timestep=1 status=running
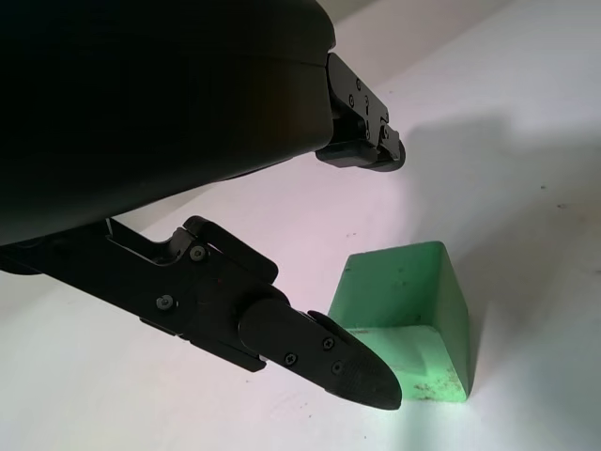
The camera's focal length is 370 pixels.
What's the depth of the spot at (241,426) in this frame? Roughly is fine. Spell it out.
Two hundred four millimetres.

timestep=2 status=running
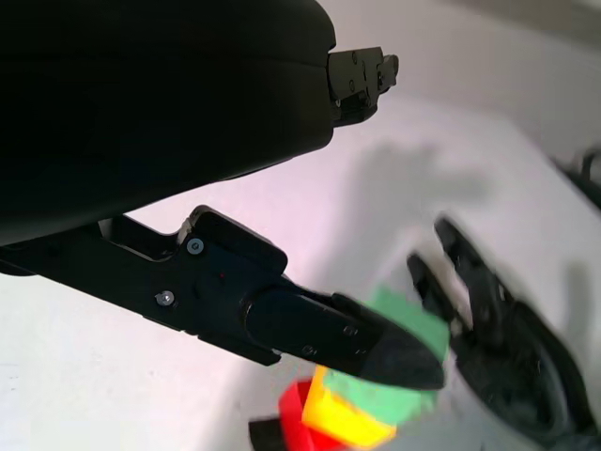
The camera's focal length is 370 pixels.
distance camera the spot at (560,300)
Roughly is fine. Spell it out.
Four hundred seventy-four millimetres.

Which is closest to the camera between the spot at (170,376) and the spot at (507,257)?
The spot at (170,376).

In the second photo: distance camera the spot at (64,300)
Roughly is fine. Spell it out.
Two hundred ninety-one millimetres.

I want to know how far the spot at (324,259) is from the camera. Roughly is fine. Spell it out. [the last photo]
Three hundred ninety-two millimetres.

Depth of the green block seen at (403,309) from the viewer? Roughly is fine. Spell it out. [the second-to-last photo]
One hundred forty-three millimetres.

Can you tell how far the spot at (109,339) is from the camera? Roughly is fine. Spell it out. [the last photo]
Two hundred eighty-two millimetres.

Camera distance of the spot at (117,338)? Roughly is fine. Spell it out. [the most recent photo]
Two hundred eighty-four millimetres.

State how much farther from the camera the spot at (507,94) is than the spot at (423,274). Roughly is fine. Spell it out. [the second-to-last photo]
One hundred seventy-five millimetres.

